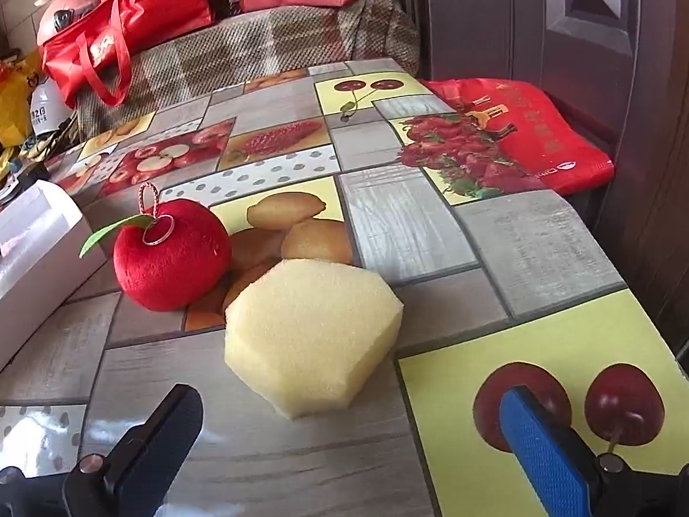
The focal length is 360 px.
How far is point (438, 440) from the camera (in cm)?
11.7
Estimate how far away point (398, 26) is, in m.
0.510
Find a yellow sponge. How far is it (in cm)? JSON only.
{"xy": [308, 331], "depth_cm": 12.6}
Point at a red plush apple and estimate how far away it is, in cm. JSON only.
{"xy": [164, 276], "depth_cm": 15.6}
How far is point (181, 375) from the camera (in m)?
0.152
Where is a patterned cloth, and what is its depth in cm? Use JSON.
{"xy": [279, 40], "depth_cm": 52.1}
